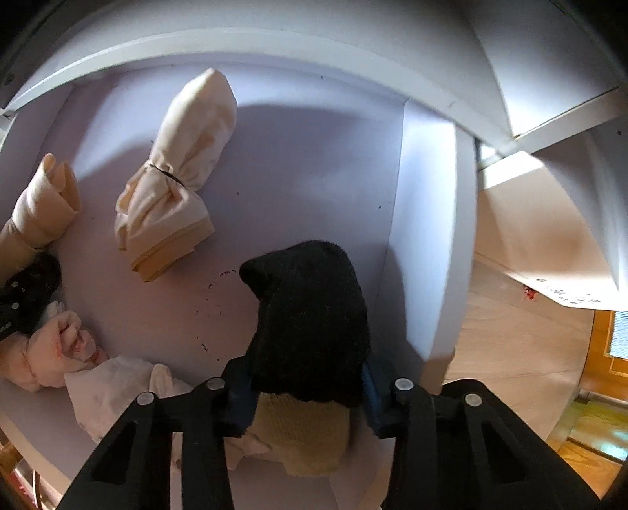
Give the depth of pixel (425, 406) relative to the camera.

61 mm

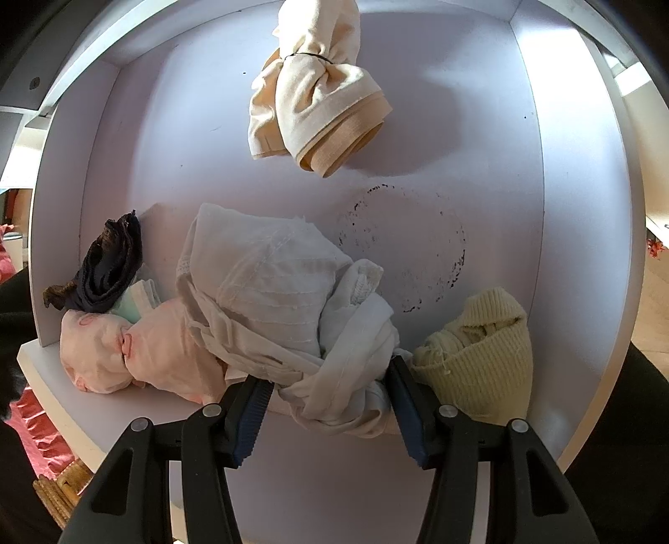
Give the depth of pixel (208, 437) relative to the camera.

62 mm

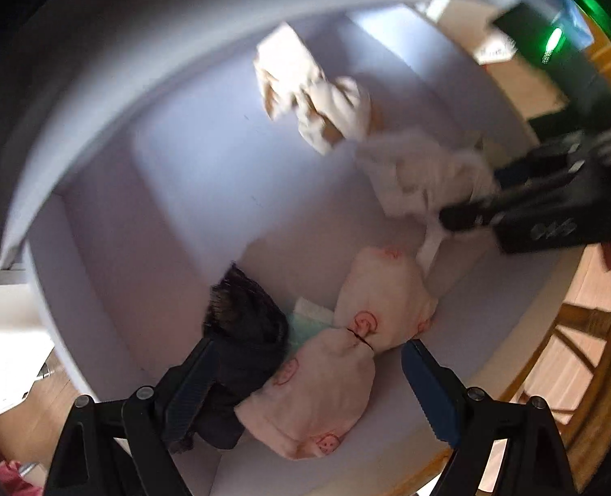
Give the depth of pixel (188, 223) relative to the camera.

208 mm

